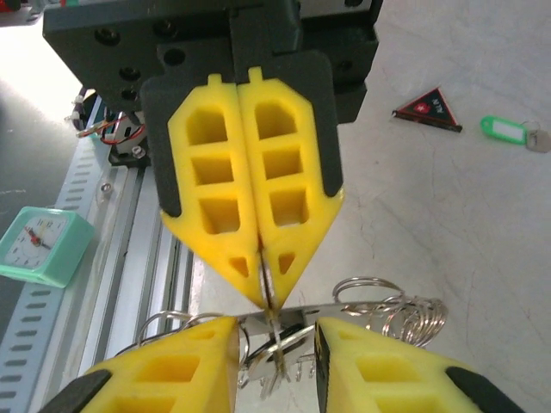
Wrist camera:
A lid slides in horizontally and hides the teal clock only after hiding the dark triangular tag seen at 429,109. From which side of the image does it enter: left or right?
Right
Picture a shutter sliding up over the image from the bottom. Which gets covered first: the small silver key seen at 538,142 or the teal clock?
The teal clock
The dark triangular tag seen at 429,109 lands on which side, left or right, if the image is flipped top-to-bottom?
Right
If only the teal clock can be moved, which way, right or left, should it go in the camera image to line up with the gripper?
Right
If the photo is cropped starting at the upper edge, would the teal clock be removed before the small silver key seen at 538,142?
No
